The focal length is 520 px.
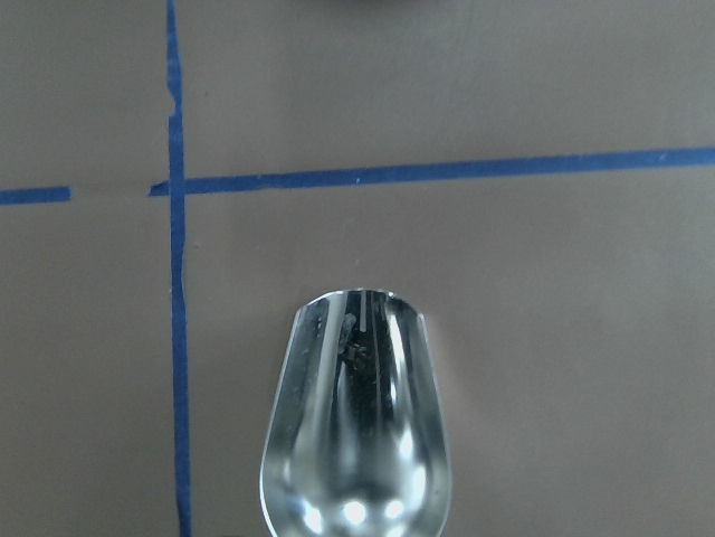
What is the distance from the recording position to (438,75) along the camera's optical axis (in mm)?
305

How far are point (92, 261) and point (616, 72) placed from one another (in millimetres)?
336

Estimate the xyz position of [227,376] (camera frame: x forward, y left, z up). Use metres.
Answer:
(0.318, 0.081, -0.067)

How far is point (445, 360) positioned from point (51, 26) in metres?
0.330

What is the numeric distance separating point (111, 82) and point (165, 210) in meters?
0.091

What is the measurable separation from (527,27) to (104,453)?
36.6cm

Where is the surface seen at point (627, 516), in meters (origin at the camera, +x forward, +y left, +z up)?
(0.288, -0.150, -0.139)

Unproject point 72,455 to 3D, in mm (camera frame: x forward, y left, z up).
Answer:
(329, 183, -121)

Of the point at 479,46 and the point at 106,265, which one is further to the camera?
the point at 106,265

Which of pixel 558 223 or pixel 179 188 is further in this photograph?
pixel 179 188

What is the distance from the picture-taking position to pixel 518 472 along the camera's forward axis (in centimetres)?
29.5

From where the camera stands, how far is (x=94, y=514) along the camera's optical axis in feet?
1.071

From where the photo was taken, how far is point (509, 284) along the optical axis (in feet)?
0.977

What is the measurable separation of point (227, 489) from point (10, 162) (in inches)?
9.98

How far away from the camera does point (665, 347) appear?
28.7cm

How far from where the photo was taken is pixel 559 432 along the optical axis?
29.3 centimetres

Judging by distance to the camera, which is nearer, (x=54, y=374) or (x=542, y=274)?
(x=542, y=274)

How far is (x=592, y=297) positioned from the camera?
0.292 metres

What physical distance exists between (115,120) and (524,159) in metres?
0.254

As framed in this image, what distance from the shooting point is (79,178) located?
33.2 cm

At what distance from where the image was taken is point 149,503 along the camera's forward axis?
1.057ft
